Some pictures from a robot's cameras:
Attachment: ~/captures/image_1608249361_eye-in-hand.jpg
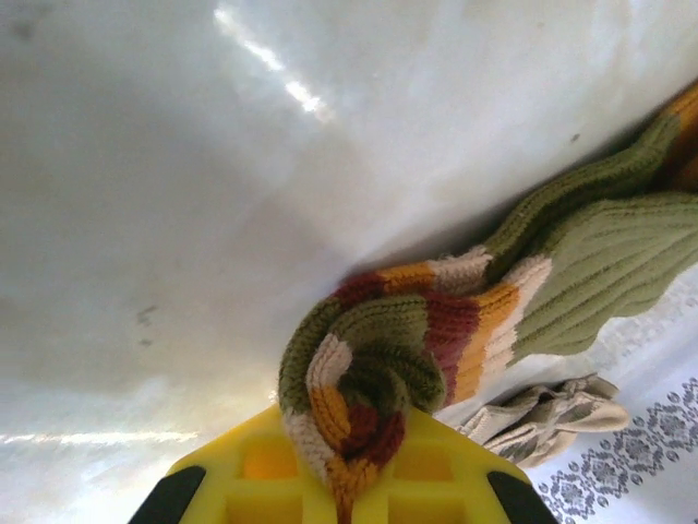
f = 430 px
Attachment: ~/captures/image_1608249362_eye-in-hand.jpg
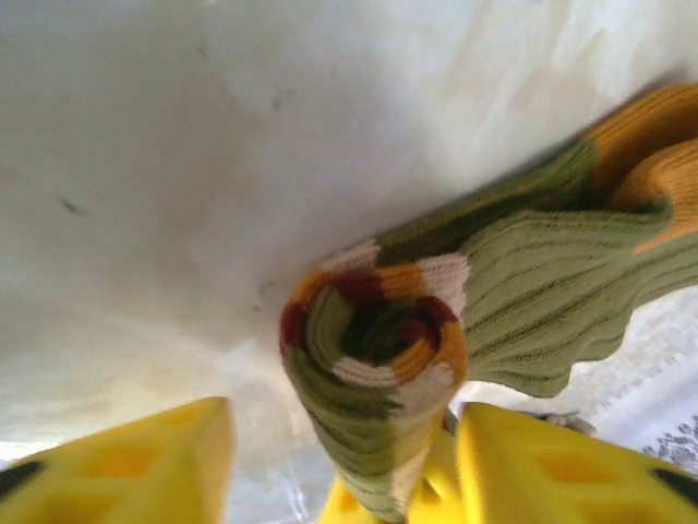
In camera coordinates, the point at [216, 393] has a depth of one hundred one millimetres.
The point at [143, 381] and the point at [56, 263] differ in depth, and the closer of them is the point at [56, 263].
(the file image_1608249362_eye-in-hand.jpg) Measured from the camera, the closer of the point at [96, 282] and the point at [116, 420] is the point at [96, 282].
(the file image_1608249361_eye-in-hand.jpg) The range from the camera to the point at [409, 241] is seventy-eight millimetres.
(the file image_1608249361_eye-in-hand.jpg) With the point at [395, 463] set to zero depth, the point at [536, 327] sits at forty-six millimetres.
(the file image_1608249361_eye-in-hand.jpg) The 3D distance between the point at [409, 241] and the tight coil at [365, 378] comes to twenty-six millimetres.
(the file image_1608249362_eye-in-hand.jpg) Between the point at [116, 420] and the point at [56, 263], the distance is forty-seven millimetres.
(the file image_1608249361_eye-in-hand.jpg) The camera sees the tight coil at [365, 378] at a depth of seventy-seven millimetres.
